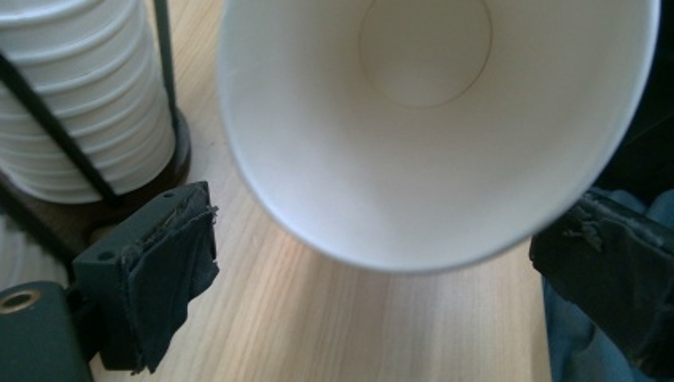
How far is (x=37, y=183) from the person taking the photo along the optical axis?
0.559ft

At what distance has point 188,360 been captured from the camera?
176 millimetres

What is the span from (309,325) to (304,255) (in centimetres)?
4.2

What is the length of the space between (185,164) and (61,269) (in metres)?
0.09

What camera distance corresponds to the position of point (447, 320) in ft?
0.73

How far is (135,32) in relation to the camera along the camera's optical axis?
144 mm

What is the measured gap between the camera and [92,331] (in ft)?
0.19

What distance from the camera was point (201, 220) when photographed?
0.273 feet

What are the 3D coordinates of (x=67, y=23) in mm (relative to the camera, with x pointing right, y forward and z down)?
(-89, 113, -55)

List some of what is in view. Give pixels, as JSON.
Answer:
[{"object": "cup", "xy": [429, 120]}]

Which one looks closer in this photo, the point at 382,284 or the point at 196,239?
the point at 196,239

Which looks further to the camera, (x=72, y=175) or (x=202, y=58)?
(x=202, y=58)

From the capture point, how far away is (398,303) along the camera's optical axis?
21.9 centimetres

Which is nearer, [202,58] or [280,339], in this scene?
[280,339]

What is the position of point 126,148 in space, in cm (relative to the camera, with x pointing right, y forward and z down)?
(-10.6, 17.2, -2.1)

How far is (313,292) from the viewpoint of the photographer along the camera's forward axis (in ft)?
0.69

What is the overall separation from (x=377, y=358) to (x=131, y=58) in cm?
19.7

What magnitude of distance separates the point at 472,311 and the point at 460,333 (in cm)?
1.9
